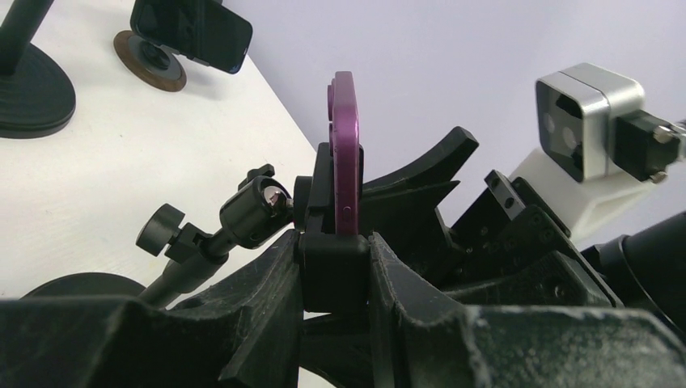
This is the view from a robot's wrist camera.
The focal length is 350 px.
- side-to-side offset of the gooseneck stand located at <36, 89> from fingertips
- Maybe 26.7 centimetres left.
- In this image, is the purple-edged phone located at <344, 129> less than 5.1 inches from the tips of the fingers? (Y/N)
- Y
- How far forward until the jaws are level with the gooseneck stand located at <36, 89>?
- 17.9 centimetres ahead.
